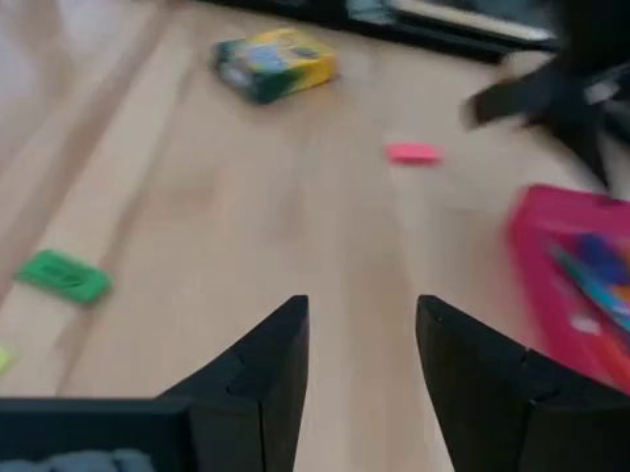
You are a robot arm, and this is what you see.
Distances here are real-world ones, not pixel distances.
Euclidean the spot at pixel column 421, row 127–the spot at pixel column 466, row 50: 21.6cm
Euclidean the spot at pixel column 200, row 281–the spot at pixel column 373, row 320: 11.0cm
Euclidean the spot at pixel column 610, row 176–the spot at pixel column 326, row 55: 28.4cm
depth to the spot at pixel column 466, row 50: 56.8cm
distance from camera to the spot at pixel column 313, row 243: 29.9cm
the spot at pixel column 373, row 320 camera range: 26.6cm
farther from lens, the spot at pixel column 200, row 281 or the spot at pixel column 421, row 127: the spot at pixel column 421, row 127
